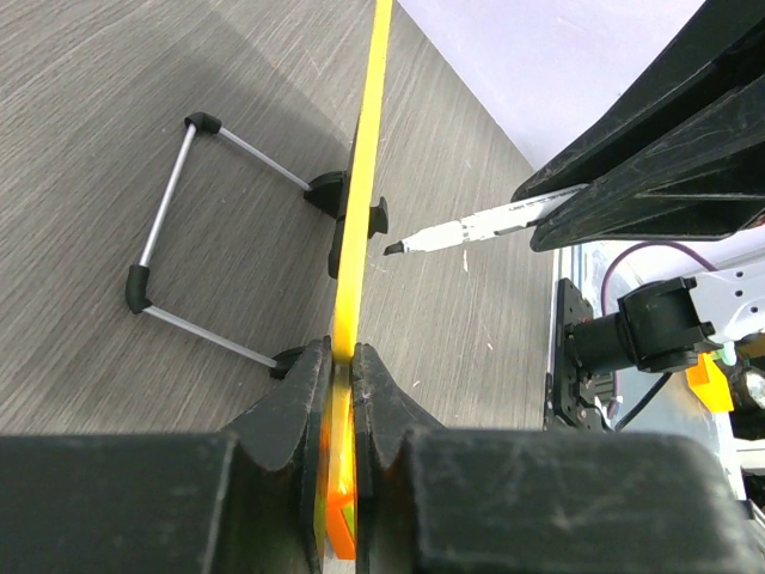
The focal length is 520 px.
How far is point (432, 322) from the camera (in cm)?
45.3
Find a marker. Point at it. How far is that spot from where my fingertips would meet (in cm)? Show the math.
Where the fingertips would meet: pixel (338, 352), depth ~ 14.9 cm
Marker: pixel (514, 215), depth ~ 17.9 cm
Forward = object depth - fingertip depth = 17.9 - 14.9 = 3.0 cm
Right of the fingertips ~ 6.1 cm
Down from the fingertips ~ -4.4 cm
Straight-line distance = sqrt(forward**2 + right**2 + down**2) = sqrt(3.0**2 + 6.1**2 + (-4.4)**2) = 8.1 cm
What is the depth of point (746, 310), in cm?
45.9
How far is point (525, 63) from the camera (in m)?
0.672
